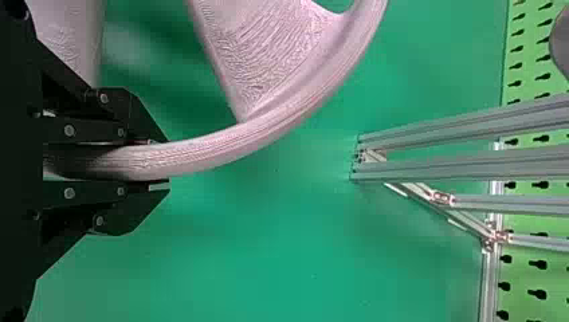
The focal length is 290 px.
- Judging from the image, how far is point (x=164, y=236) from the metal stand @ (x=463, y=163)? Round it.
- 27 cm.
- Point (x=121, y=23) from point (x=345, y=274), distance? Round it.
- 34 cm.
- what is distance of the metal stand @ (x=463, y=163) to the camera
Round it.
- 26 cm.
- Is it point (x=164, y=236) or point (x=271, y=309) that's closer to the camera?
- Point (x=164, y=236).
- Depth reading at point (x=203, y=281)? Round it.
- 25 cm.
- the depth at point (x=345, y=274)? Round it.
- 35 cm.
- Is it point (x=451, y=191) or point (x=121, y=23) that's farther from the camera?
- Point (x=451, y=191).
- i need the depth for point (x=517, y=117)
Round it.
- 23 cm.
